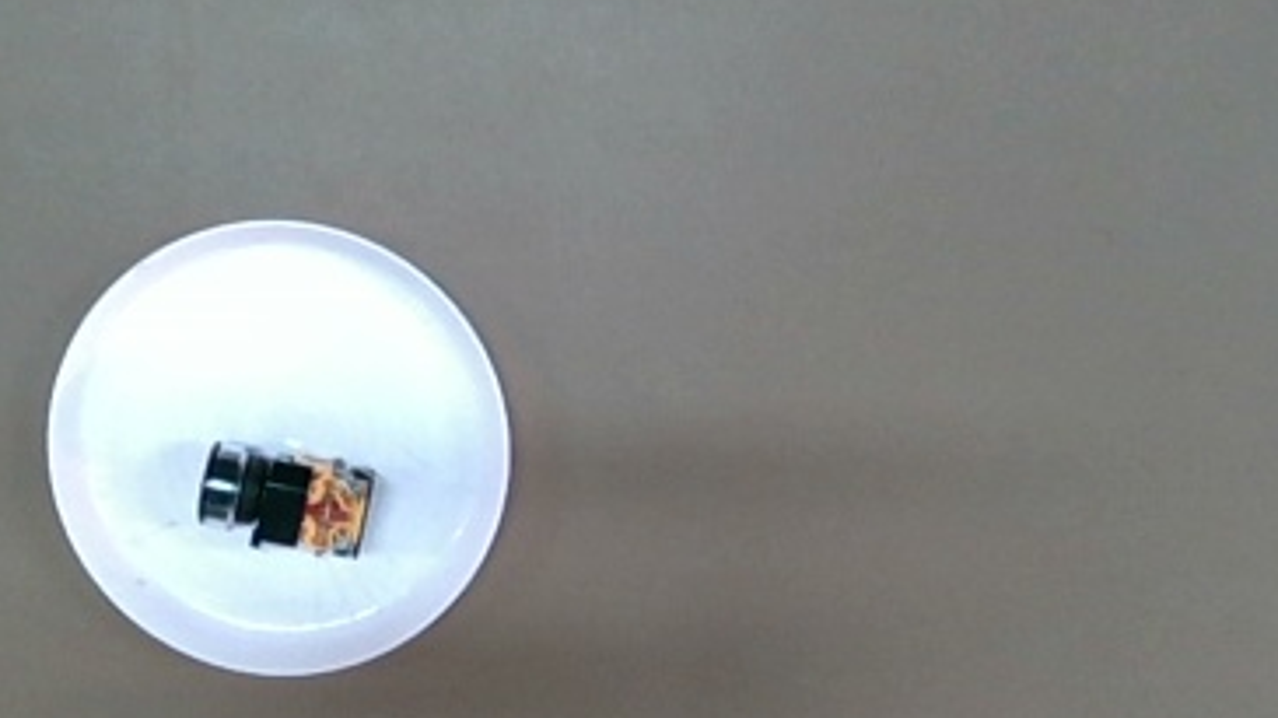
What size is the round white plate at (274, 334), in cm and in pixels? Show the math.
True size ~ 18.5 cm
Opposite edges: (50, 448), (509, 448)
Apparent size = 509 - 50 = 459 px
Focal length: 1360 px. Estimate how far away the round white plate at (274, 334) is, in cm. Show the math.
Distance from the camera = focal length * true size / apparent size = 1360 * 18.5 / 459 = 54.8 cm
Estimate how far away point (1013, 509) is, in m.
0.568
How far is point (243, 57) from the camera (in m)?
0.532
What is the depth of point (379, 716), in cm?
58.5
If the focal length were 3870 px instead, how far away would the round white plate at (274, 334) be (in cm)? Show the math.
Distance from the camera = focal length * true size / apparent size = 3870 * 18.5 / 459 = 156.0 cm
